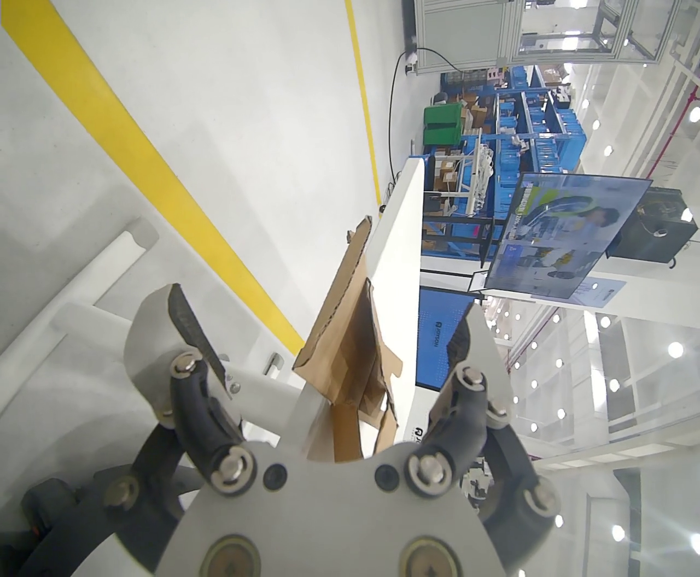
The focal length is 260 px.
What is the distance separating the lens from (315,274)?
1416 mm

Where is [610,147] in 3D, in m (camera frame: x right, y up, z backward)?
(4.510, 2.385, -3.866)

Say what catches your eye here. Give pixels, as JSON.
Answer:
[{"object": "carton", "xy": [351, 349]}]

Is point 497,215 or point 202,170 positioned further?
point 497,215

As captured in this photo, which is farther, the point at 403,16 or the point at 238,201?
the point at 403,16

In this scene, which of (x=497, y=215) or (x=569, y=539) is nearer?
(x=497, y=215)

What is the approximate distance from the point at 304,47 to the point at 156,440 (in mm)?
1404

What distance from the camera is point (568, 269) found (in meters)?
2.312

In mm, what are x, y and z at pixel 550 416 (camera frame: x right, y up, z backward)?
(3844, -2191, -4425)

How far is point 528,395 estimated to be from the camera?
514.2 cm

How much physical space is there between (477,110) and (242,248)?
540.9 centimetres

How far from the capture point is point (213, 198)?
0.757m

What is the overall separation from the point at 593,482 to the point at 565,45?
6121mm

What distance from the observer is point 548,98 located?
4.121m

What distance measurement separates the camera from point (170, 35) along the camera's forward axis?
55.9 centimetres

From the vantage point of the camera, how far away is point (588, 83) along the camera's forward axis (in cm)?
409.2

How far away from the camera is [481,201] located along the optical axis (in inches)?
106.76

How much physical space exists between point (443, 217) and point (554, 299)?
1.539 m
